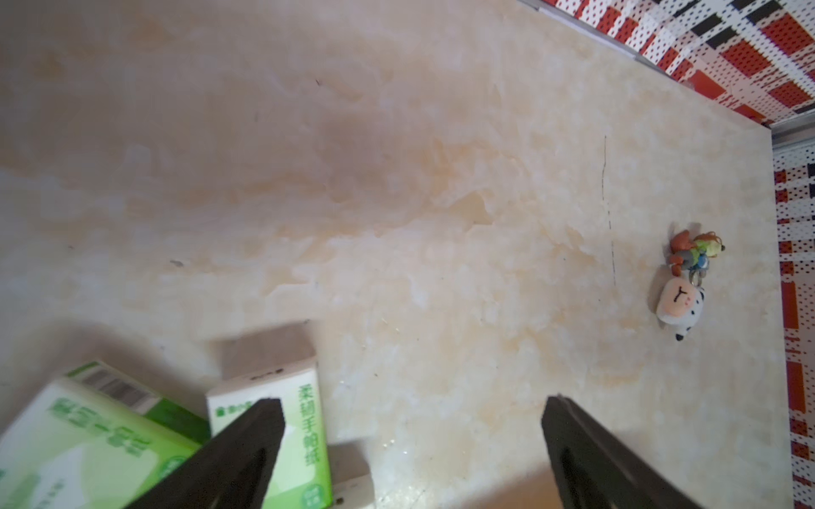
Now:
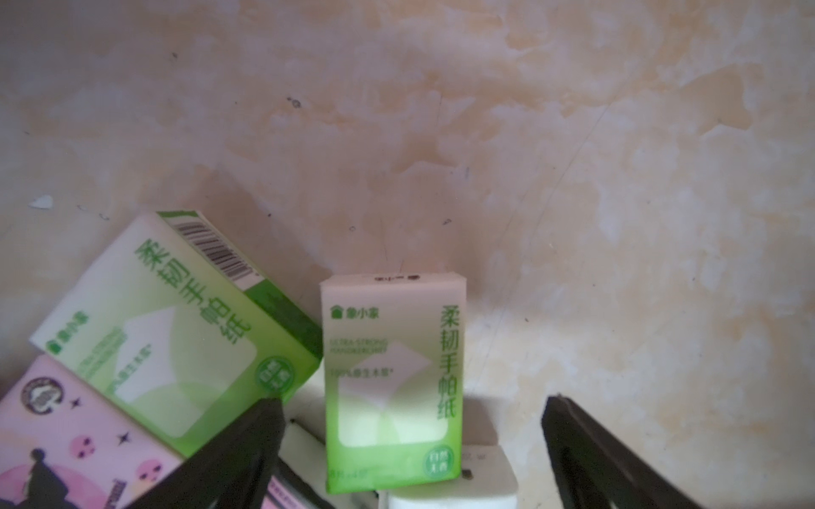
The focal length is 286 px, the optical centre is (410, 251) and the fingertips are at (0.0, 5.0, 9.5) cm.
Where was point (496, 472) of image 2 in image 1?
[362, 493]
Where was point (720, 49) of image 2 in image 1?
[465, 183]
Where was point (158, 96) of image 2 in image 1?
[58, 279]
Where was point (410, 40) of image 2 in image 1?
[263, 208]
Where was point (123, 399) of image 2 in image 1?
out of view
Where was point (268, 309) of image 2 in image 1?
[165, 422]
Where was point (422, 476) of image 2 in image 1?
out of view
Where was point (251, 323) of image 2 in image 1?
[151, 438]
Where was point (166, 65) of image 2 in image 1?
[64, 256]
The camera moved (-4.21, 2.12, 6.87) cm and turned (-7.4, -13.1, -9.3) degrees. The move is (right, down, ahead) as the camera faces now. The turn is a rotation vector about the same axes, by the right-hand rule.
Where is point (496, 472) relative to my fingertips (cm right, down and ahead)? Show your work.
Same point in image 1: (362, 493)
Lens distortion: small
Corrected for the turn = (362, 493) rotated by (7.4, 13.1, 9.3) degrees = (398, 426)
Disparity in x = 398 − 496 = -98 px
Pixels from centre = 398 − 410 = -12 px
Depth = (focal length × move right − pixels from centre × move ahead) / disparity = (286 × (-4.21) − (-12) × 6.87) / (-98) = (-1204.06 − (-82.44)) / (-98) = -1121.62 / (-98) = 11.4 cm
Right of the camera ≈ 3.4 cm
Down from the camera ≈ 8.3 cm
Offset = (right, down, depth) − fingertips = (3.4, 8.3, 11.4) − (0.0, 5.0, 9.5) = (3.4, 3.3, 1.9) cm
Is that point where the fingertips would close? no
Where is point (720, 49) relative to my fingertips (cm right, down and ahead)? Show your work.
Same point in image 1: (465, 183)
Lens distortion: small
Corrected for the turn = (465, 183) rotated by (7.4, 13.1, 9.3) degrees = (556, 152)
Disparity in x = 556 − 720 = -164 px
Pixels from centre = 556 − 410 = 146 px
Depth = (focal length × move right − pixels from centre × move ahead) / disparity = (286 × (-4.21) − 146 × 6.87) / (-164) = (-1204.06 − 1003.02) / (-164) = -2207.08 / (-164) = 13.5 cm
Right of the camera ≈ 14.7 cm
Down from the camera ≈ -9.0 cm
Offset = (right, down, depth) − fingertips = (14.7, -9.0, 13.5) − (0.0, 5.0, 9.5) = (14.7, -14.0, 4.0) cm
Is that point where the fingertips would close? no
